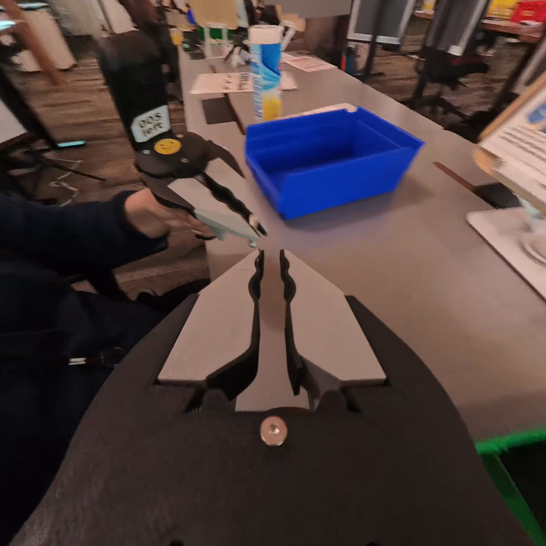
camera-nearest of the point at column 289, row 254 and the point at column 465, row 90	the point at column 289, row 254
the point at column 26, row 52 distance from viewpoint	3.80 m
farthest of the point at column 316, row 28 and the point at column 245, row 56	the point at column 316, row 28
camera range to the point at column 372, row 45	1.04 m
